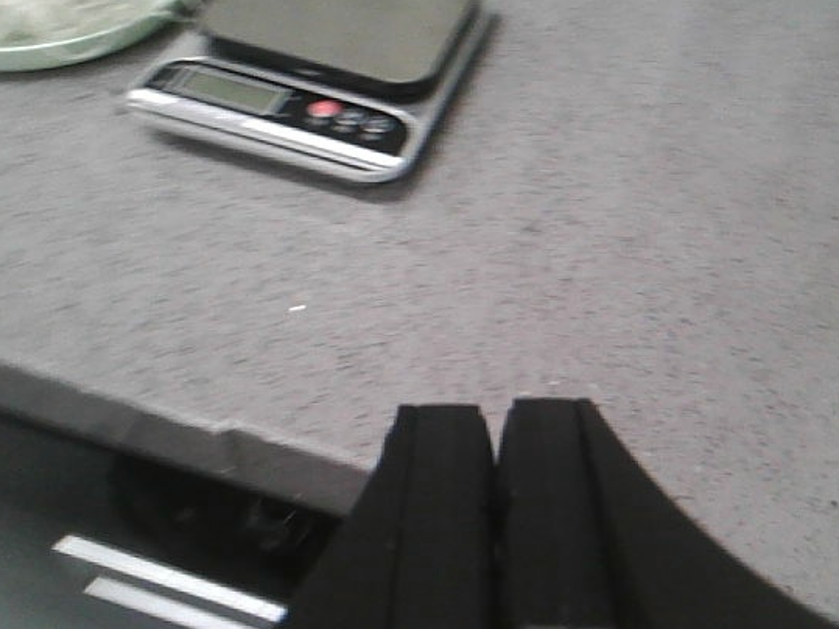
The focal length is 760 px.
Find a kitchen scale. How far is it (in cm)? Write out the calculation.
Location: (324, 59)
Endpoints: (199, 14), (458, 83)
Size in pixels = √((458 − 199)² + (83 − 14)²) = 268 px
Physical size ≈ 14.5 cm
Depth = focal length × physical size ÷ size in pixels = 760 × 14.5 ÷ 268 = 41.1 cm
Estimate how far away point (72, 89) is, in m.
0.419
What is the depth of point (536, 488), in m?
0.091
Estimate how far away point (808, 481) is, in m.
0.312
